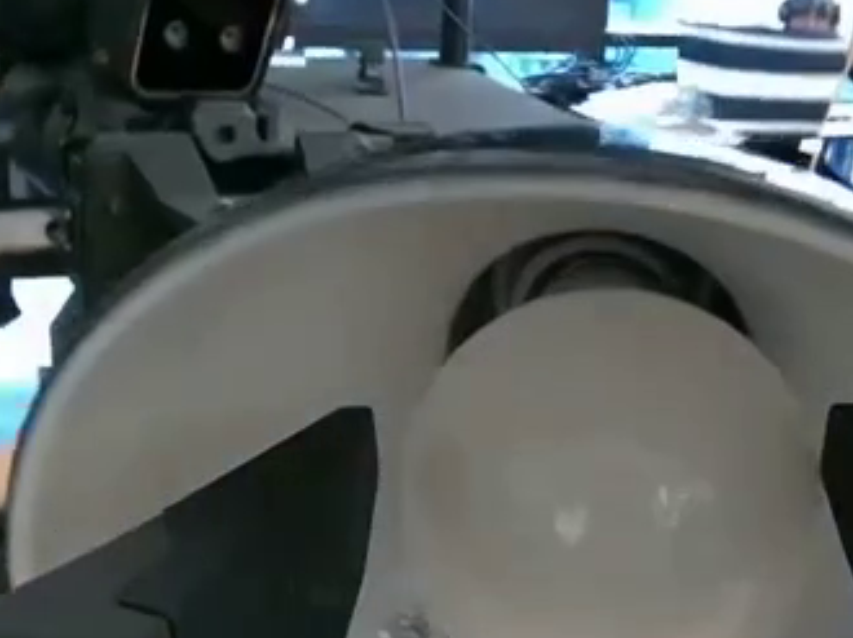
Operator: To get the tool pointing straight at the white lightbulb at (588, 504), which way do I go and by how much?
Robot: left by 0.2 centimetres and down by 1.3 centimetres
Operator: How far forward is the white lightbulb at (588, 504), measured from the fingertips along where the gripper points?
Robot: 0.6 centimetres
